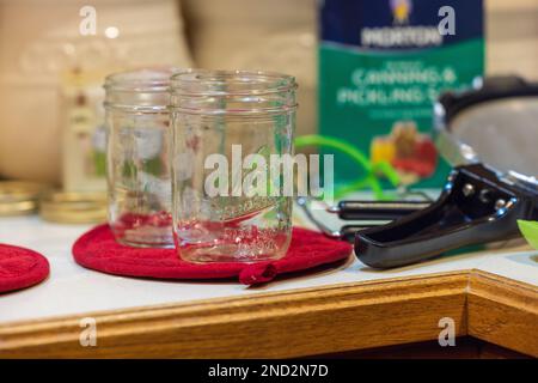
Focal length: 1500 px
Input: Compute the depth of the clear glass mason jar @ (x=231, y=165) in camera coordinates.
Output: 1.077 m.
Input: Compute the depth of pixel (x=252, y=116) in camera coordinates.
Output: 1.077 m.
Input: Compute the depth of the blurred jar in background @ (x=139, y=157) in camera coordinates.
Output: 1.157 m.
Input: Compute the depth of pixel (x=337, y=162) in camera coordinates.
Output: 1.378 m.
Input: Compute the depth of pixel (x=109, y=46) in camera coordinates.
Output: 1.314 m.
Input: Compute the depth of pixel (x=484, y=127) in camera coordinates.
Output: 1.321 m.
